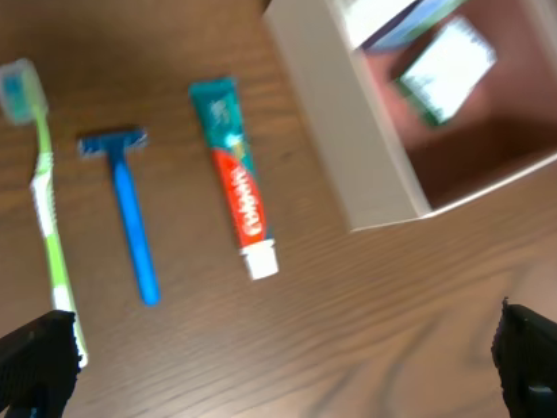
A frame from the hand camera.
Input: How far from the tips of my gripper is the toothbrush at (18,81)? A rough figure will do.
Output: About 26 cm.
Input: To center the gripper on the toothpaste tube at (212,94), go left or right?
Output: Left for the toothpaste tube at (212,94).
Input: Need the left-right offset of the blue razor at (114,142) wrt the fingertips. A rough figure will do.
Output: Estimate: 11 cm to the left.
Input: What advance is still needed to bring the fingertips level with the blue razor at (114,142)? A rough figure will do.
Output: 20 cm along the approach axis.
